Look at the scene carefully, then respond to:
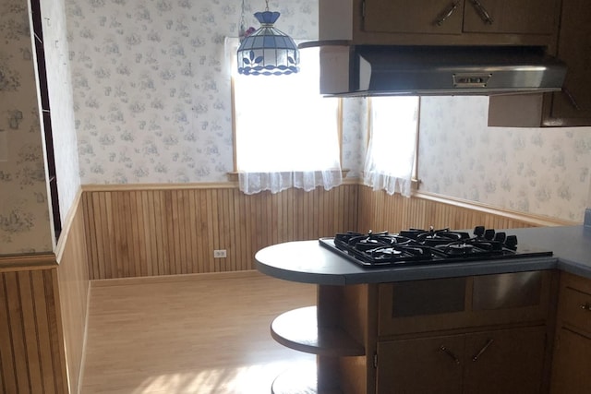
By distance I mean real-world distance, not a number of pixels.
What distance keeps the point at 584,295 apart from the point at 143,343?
2801 millimetres

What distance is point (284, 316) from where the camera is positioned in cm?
246

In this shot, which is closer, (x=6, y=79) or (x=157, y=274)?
(x=6, y=79)

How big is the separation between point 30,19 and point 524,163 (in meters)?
2.88

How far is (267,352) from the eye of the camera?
3.40 metres

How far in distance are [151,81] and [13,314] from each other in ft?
9.40

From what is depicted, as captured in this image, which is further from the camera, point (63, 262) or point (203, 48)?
point (203, 48)

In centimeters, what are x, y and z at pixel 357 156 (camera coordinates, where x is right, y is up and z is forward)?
(67, 44, 538)

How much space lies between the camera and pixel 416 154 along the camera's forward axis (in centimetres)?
438

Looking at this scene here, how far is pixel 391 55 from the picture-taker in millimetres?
2061

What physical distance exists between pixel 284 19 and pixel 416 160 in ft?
6.22

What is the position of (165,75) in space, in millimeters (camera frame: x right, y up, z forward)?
(-1217, 1143, 4672)

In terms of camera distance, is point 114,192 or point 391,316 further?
point 114,192

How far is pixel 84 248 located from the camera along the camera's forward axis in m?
4.32

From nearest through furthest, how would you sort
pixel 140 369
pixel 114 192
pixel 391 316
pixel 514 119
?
pixel 391 316 → pixel 514 119 → pixel 140 369 → pixel 114 192

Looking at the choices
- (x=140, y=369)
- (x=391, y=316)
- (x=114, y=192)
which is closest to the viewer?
(x=391, y=316)

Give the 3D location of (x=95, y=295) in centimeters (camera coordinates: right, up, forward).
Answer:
(-182, -90, 454)

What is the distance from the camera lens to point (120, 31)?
4520mm

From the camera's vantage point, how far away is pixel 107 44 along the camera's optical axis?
4.51 metres

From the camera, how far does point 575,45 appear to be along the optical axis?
232 centimetres

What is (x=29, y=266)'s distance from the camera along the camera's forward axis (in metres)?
2.24

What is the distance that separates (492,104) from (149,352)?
2.70 meters

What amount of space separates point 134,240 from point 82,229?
59 cm
